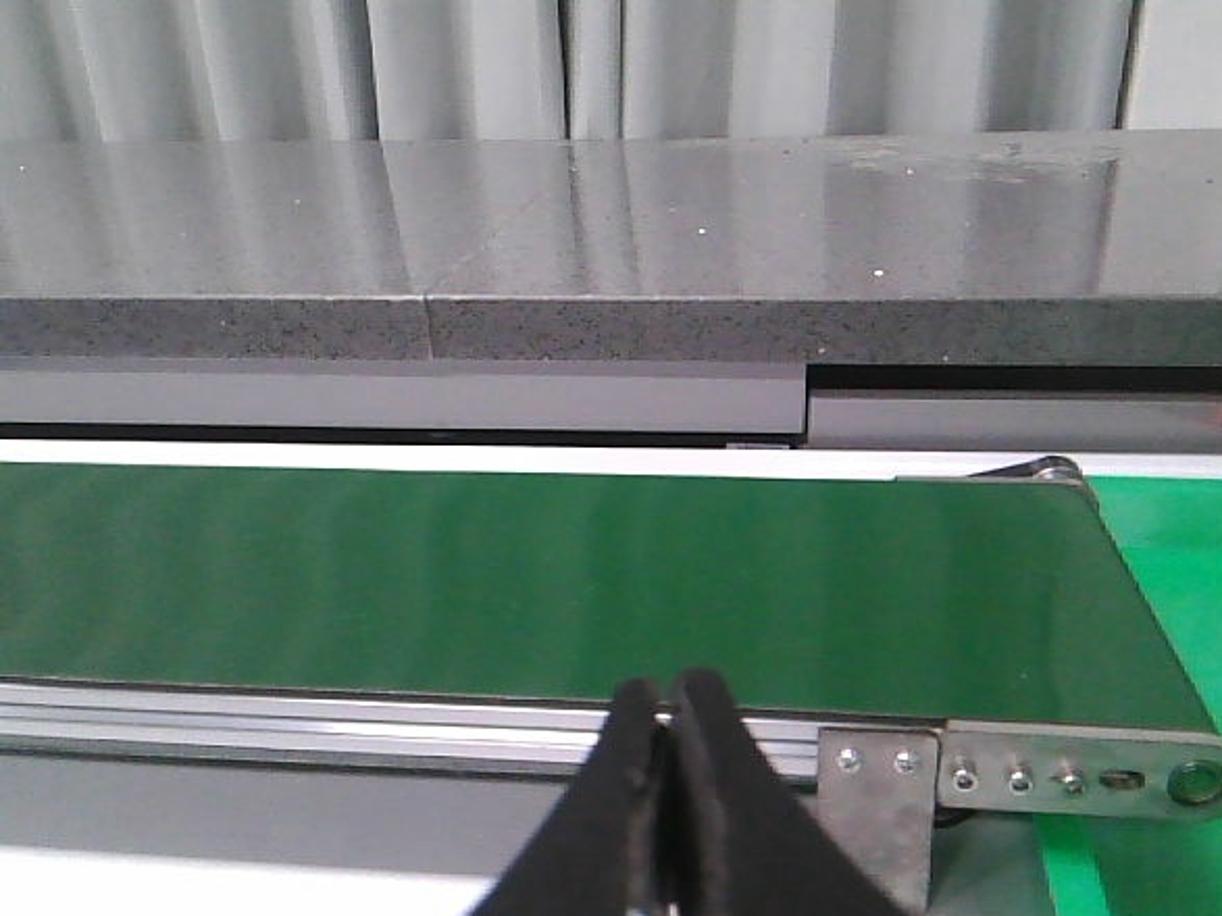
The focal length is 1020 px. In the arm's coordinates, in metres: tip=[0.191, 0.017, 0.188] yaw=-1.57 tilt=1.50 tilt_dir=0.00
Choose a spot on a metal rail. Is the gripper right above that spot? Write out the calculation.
Metal rail: pixel (375, 717)
Where the gripper would land: below the image
Error right in the image ≈ -0.091 m
Error up in the image ≈ 0.159 m
Image right, in the arm's axes = (cos(yaw), sin(yaw)) = (cos(-1.57), sin(-1.57)) = (0.001, -1.000)
Image up, in the arm's axes = (-sin(yaw), cos(yaw)) = (1.000, 0.001)
Move = error right × image right + error up × image up = -0.091 × (0.001, -1.000) + 0.159 × (1.000, 0.001) = (0.159, 0.091) m
Goal = tip + move = (0.191, 0.017) + (0.159, 0.091) = (0.350, 0.108) m
Length of the move = √(0.159² + 0.091²) = 0.183 m
Lined up (within 0.02 m)? 0.183 ≥ 0.02, so no
